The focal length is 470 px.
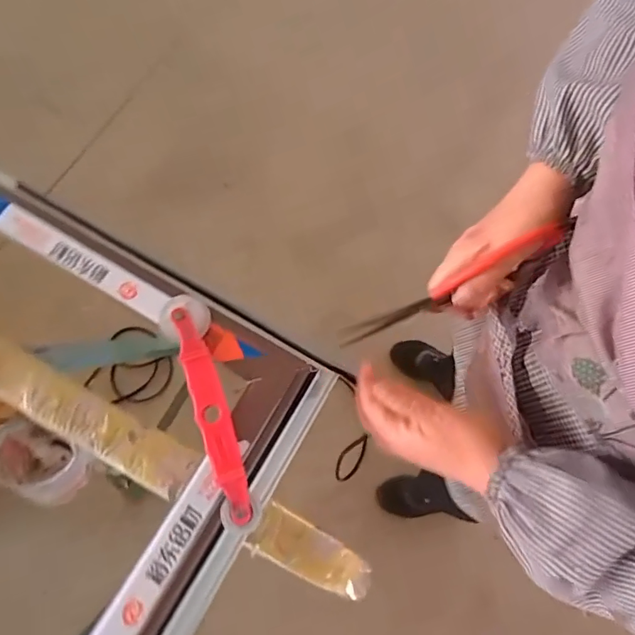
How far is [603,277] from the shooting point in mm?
289

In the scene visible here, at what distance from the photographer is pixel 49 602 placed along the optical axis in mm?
1458

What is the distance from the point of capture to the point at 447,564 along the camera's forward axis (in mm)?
1384

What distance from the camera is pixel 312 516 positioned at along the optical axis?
1.356 m

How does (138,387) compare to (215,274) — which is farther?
(215,274)

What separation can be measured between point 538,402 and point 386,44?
1.771 feet

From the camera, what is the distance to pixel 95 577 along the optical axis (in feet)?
4.974

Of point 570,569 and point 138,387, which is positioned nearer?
point 570,569

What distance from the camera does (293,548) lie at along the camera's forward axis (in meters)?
0.443

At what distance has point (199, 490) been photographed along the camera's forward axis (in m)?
0.387

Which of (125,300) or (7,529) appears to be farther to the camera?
(7,529)

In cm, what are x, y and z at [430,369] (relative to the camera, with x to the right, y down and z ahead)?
(32.2, 14.8, 135.1)

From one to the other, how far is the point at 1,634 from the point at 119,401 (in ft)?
2.618

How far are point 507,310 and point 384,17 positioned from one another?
0.463 m

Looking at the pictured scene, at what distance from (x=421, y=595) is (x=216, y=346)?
1.278 metres

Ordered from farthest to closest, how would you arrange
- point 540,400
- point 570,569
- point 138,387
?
point 138,387 → point 540,400 → point 570,569

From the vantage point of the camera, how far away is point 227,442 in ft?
1.265

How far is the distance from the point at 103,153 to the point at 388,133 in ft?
3.608

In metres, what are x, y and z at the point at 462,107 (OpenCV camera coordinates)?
(0.238, -0.345, 0.775)

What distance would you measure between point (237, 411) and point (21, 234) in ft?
0.886

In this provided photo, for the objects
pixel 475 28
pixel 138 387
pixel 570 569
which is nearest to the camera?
pixel 570 569

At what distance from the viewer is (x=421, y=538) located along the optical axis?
4.612 ft

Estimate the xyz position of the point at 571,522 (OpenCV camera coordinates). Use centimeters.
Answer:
(16.0, 12.9, 29.7)
